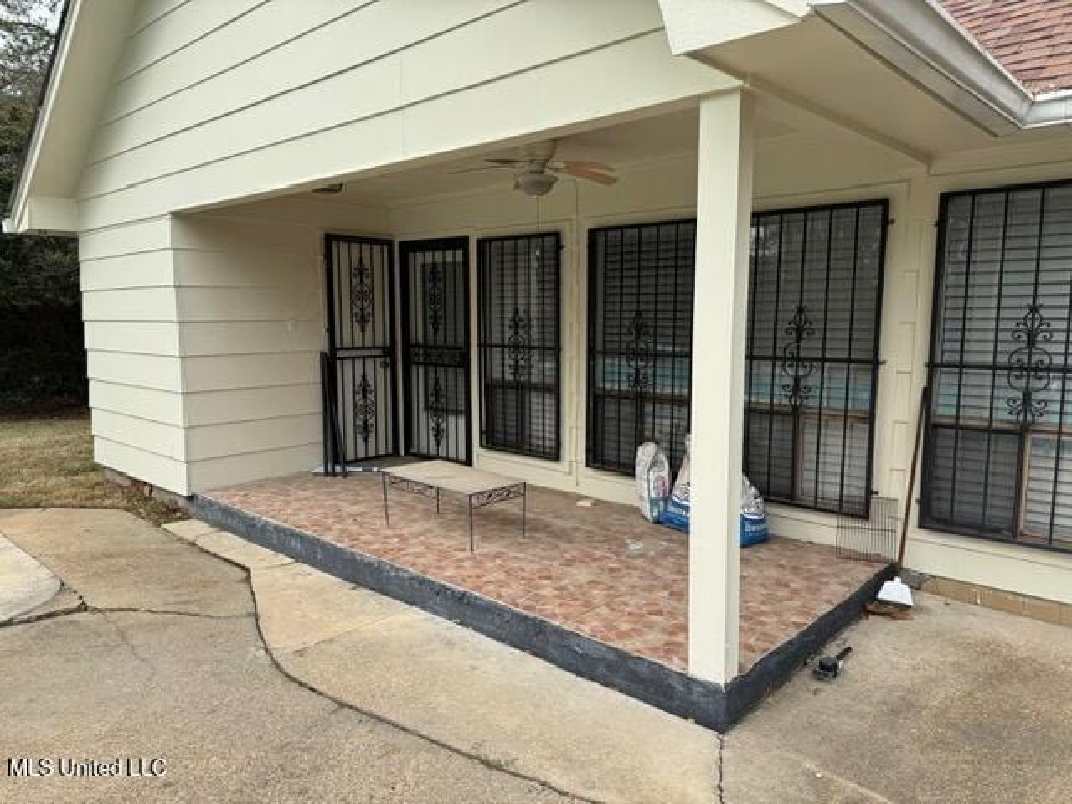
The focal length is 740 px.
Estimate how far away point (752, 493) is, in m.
4.391
